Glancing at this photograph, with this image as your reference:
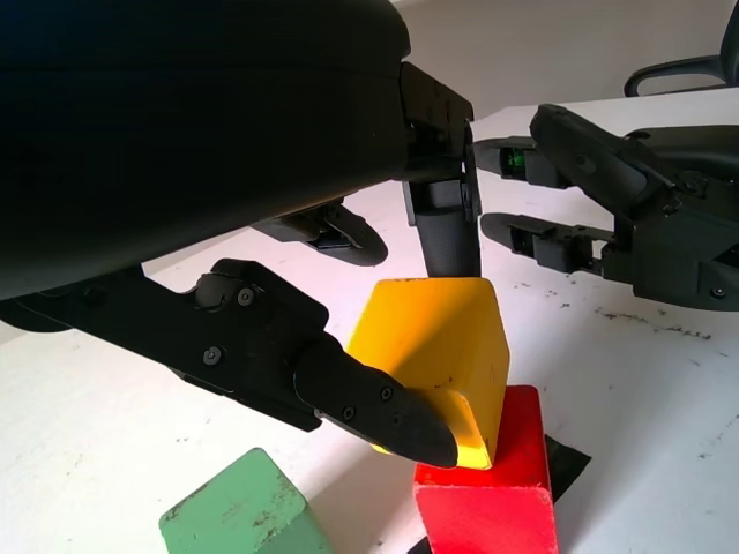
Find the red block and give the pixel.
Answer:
(495, 498)

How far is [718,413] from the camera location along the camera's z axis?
190mm

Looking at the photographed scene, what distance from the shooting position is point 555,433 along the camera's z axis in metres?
0.202

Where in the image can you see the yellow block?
[435,337]

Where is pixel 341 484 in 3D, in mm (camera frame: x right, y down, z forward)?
(-13, 99, 212)

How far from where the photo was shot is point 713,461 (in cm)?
17.7

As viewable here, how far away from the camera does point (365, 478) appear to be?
21.1 centimetres

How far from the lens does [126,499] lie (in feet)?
0.772

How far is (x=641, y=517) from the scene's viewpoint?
0.166m

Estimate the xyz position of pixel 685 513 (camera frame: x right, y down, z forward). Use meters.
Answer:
(0.116, 0.088, 0.165)

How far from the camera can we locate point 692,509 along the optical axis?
16.6 centimetres

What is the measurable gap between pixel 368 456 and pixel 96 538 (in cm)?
14.0

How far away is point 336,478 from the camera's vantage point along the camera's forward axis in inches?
8.48
